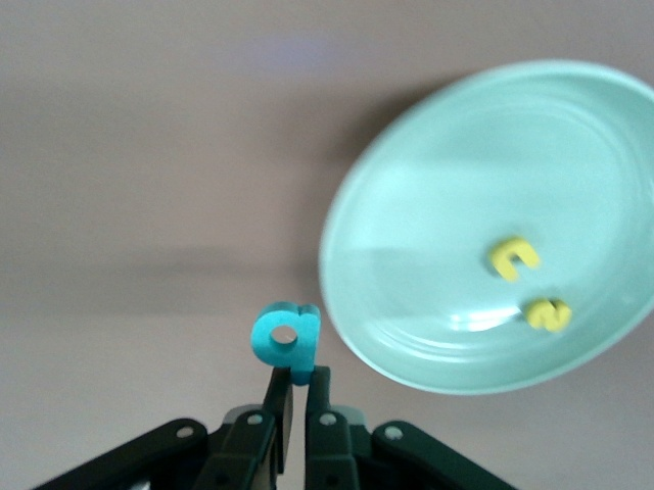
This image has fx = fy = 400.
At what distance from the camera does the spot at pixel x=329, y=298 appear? 21.4 centimetres
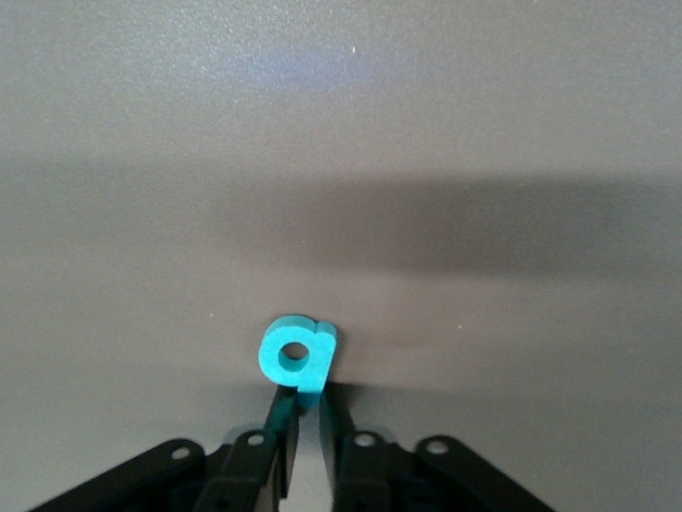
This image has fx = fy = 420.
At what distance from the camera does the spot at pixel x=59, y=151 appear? 14.0 centimetres
